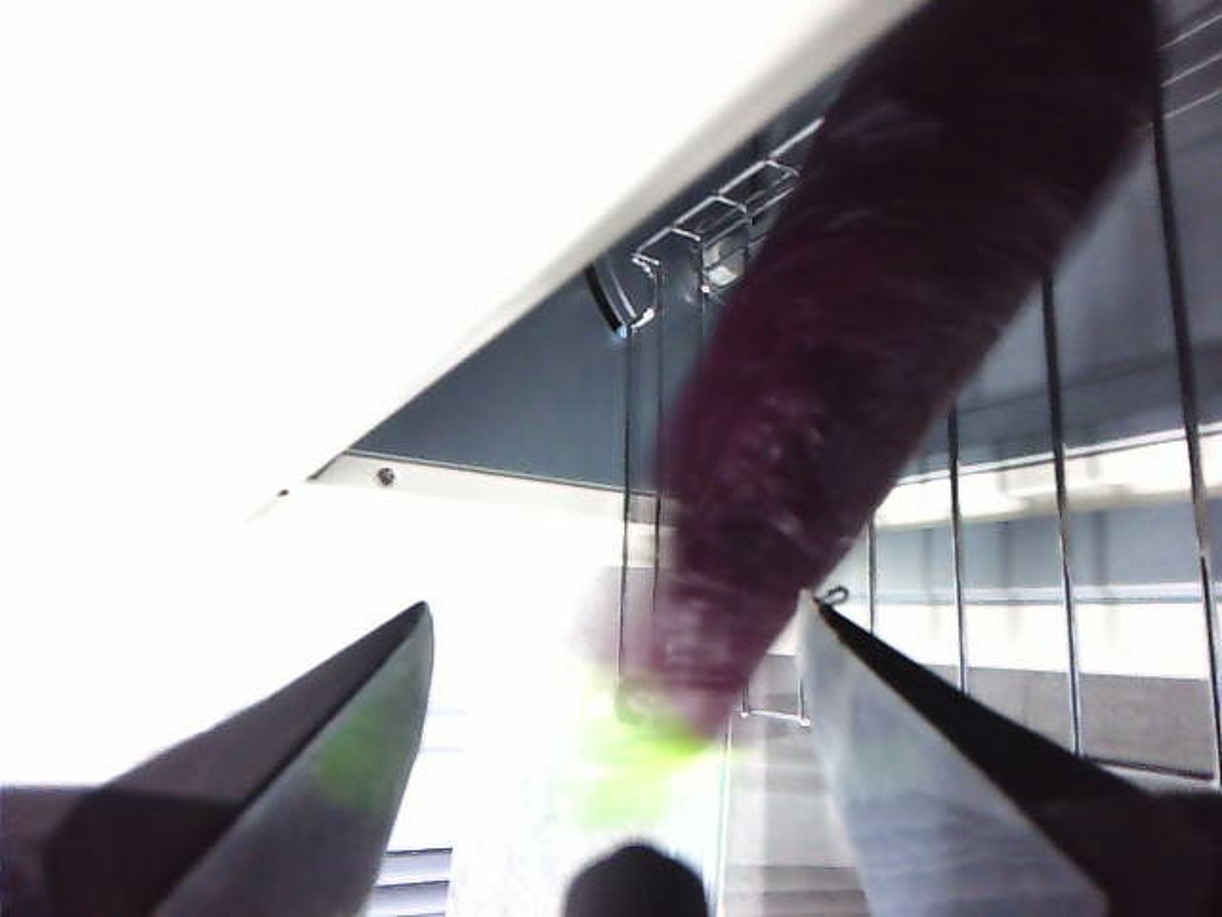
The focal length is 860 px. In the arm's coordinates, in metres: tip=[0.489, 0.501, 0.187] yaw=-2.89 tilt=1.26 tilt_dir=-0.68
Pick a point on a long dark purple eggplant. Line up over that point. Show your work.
Long dark purple eggplant: pixel (978, 132)
Where the gripper would land: (1188, 725)
Offset right in the picture ≈ 0.061 m, ignoring height (the point only appears left of the landing spot because of the viewpoint)
Offset up in the picture ≈ 0.063 m
Picture right, in the arm's axes = (cos(yaw), sin(yaw)) = (cos(-2.89), sin(-2.89)) = (-0.969, -0.249)
Picture up, in the arm's axes = (-sin(yaw), cos(yaw)) = (0.249, -0.969)
Move = offset right × picture right + offset up × picture up = 0.061 × (-0.969, -0.249) + 0.063 × (0.249, -0.969) = (-0.043, -0.076) m
Target = tip + move = (0.489, 0.501) + (-0.043, -0.076) = (0.446, 0.425) m
Distance to move = √((-0.043)² + (-0.076)²) = 0.087 m
Lined up before moving (within 0.02 m)? 0.087 ≥ 0.02, so no
